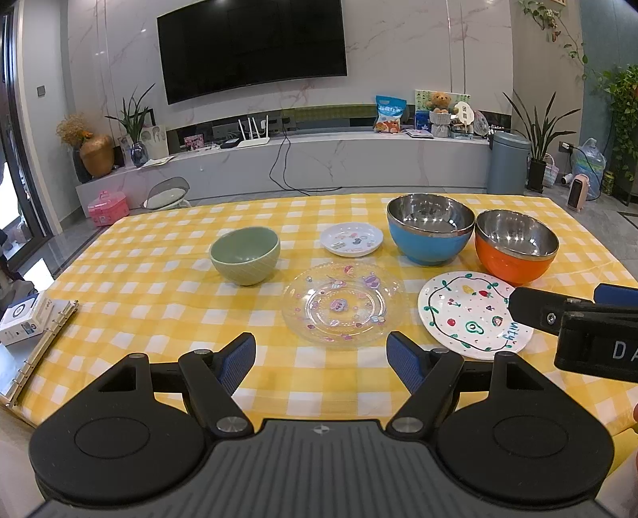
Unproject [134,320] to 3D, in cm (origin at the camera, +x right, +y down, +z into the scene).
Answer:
(-24.8, 8.2, 34.2)

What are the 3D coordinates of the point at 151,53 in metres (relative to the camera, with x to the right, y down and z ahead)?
(-1.153, -1.432, 1.453)

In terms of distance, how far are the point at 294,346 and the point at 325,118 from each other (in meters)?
1.76

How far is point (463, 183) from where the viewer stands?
1657 mm

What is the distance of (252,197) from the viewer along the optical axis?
5.746 feet

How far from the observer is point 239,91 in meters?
1.66

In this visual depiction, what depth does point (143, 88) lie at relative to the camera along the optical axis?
1605 mm

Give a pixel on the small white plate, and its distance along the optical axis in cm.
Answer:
(351, 239), 46.4 cm

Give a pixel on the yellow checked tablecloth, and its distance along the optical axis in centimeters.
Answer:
[159,288], 40.2 centimeters

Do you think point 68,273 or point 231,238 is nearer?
point 231,238

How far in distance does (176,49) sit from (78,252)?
144.5cm

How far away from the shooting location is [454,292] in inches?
13.30

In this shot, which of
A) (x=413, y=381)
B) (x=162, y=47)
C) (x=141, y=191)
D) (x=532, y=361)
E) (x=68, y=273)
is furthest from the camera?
(x=141, y=191)

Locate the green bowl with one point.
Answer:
[244, 255]

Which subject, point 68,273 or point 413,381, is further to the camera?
point 68,273

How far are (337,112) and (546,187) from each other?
1588 millimetres

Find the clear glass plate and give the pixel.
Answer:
[343, 306]

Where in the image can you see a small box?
(23, 322)

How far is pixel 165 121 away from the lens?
1.78 m

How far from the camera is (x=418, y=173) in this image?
1.66 meters

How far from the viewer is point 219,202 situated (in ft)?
5.78

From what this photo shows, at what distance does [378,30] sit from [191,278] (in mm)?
1804
